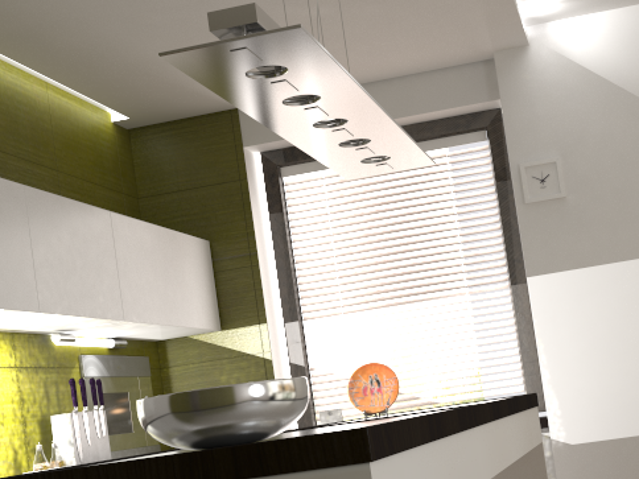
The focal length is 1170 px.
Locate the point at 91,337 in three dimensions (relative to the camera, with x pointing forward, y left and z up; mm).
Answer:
(5034, 957, -417)

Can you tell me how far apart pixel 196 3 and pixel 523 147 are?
168 centimetres

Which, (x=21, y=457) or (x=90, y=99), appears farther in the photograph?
(x=90, y=99)

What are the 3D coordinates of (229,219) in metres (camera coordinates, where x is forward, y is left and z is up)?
(5.65, 0.42, 0.09)

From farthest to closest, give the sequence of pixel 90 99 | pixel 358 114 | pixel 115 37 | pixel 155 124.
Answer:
pixel 155 124 > pixel 90 99 > pixel 115 37 > pixel 358 114

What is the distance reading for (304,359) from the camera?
565 centimetres

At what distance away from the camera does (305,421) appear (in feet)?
18.4

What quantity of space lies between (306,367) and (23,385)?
5.25 ft

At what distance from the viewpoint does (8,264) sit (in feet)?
12.5

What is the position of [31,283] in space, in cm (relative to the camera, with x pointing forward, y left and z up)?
(394, 94, -15)

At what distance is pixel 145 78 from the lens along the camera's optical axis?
199 inches

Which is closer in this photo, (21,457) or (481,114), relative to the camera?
(21,457)

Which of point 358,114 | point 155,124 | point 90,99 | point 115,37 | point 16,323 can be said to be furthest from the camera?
point 155,124

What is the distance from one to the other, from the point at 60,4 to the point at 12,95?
75 cm

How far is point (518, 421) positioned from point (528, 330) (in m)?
1.62

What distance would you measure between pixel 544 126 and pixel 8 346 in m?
2.45

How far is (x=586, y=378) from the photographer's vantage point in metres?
5.01

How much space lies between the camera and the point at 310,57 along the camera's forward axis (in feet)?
9.09

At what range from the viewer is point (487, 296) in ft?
18.0

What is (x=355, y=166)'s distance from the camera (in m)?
4.03

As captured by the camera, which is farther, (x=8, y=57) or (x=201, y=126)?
(x=201, y=126)

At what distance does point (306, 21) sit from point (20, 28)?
41.1 inches

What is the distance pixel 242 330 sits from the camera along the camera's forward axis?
5573mm
